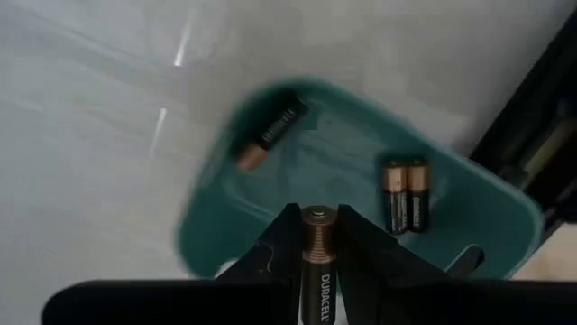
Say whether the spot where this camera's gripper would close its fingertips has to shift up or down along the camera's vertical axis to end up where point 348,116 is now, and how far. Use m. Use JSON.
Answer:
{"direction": "up", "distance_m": 0.045}

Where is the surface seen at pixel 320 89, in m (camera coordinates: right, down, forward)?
(0.016, -0.040, 0.156)

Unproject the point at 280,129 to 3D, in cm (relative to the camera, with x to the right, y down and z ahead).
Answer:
(-0.5, -1.8, 15.4)

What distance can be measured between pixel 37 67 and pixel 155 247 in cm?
12.8

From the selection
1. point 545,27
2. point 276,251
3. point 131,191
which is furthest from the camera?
point 131,191

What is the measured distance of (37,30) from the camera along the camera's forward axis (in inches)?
5.70

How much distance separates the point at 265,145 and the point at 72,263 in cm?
17.6

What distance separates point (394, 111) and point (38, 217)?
0.238 metres

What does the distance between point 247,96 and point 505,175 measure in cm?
15.5

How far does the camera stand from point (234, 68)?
0.507ft

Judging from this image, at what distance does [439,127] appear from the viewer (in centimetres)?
17.1

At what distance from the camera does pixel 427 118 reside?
0.169 metres

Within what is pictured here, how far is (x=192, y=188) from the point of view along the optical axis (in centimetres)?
18.4

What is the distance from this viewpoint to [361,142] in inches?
6.74

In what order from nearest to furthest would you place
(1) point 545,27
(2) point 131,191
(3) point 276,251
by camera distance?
(3) point 276,251
(1) point 545,27
(2) point 131,191

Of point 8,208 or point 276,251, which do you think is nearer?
point 276,251

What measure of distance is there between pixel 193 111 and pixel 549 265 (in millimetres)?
264

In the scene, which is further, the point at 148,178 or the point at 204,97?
the point at 148,178

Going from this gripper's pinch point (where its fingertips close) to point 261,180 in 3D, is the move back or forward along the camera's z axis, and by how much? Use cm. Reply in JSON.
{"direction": "forward", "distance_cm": 6.8}

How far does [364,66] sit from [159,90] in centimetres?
11.2

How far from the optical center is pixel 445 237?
176 millimetres

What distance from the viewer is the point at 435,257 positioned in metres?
0.178

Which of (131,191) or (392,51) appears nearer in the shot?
(392,51)

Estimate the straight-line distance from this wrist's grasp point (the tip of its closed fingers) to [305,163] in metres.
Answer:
0.069

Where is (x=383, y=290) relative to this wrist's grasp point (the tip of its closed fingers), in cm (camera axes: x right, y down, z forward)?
(0.9, 0.8, -4.9)

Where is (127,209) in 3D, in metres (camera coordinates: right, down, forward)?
(-0.108, 0.030, 0.191)

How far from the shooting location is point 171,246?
20.5 cm
